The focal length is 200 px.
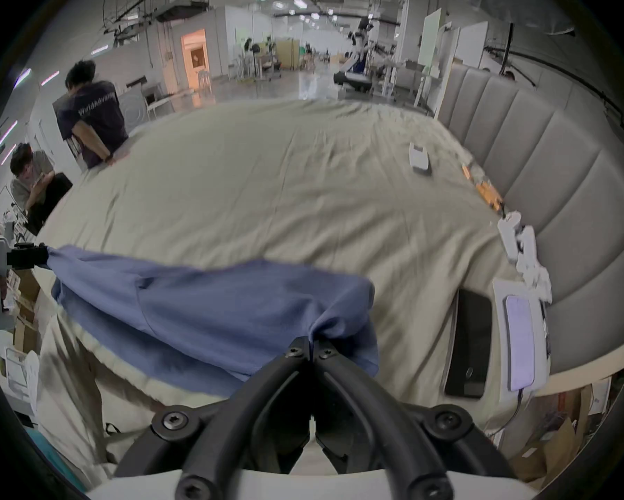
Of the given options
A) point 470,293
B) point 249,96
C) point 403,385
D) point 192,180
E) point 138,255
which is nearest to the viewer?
point 403,385

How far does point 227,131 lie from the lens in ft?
1.727

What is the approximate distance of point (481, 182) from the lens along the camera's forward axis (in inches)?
16.07

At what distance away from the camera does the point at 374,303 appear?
234 millimetres

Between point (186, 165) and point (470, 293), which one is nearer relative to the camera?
point (470, 293)

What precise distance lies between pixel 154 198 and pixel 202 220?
7.26 inches

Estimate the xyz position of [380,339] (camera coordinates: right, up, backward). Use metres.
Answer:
(0.081, -0.104, -0.208)

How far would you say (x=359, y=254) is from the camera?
10.85 inches

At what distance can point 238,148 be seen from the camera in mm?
450

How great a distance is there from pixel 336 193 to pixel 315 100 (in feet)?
2.277

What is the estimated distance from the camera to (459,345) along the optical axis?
0.190 meters

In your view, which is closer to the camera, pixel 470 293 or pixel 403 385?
pixel 403 385

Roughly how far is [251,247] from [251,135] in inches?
15.80

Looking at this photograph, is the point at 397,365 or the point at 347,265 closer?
the point at 397,365

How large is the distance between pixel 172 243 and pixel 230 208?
0.117 metres

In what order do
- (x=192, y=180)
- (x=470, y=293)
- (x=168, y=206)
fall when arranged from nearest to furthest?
(x=470, y=293), (x=168, y=206), (x=192, y=180)

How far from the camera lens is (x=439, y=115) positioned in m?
0.676

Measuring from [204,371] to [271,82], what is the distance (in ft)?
17.016

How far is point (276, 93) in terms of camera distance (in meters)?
2.761

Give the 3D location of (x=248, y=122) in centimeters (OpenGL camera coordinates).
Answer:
(-22.0, 44.2, -57.0)

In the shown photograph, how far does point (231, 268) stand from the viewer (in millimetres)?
255

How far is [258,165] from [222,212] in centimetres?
15.0

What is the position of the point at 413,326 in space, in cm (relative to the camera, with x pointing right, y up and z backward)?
(12.7, -9.5, -21.4)
